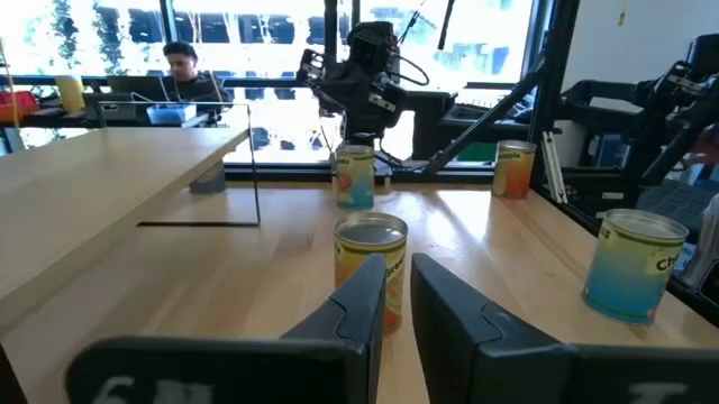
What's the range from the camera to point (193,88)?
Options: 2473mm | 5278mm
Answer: 2473mm
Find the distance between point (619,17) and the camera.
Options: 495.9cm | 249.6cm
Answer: 249.6cm
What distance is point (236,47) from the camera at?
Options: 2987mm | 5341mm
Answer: 2987mm
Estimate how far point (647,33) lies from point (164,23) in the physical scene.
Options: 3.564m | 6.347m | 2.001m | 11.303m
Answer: 3.564m
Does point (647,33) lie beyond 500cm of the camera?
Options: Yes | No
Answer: No
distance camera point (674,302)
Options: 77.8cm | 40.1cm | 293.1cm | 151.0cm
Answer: 40.1cm
